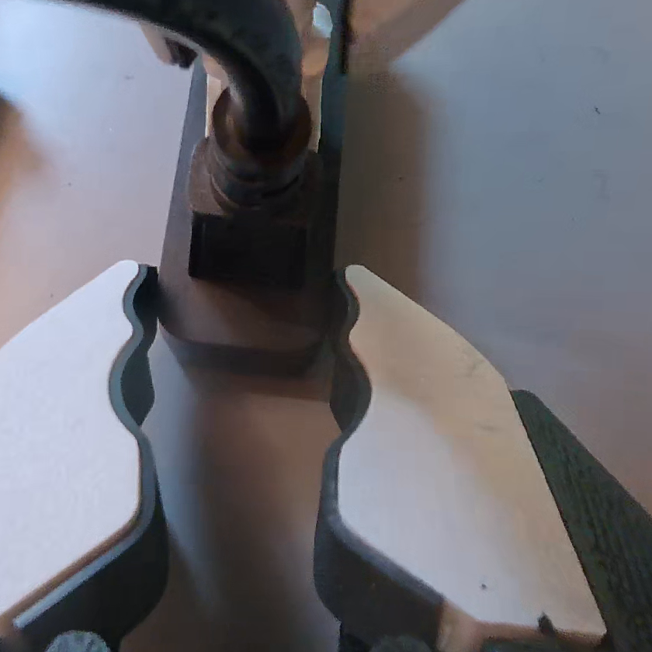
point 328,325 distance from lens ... 13.4 cm
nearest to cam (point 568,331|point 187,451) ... point 187,451
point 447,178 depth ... 17.8 cm
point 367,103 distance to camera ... 18.2 cm
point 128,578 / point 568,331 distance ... 13.2 cm
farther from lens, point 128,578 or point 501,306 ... point 501,306
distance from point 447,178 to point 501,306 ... 3.9 cm
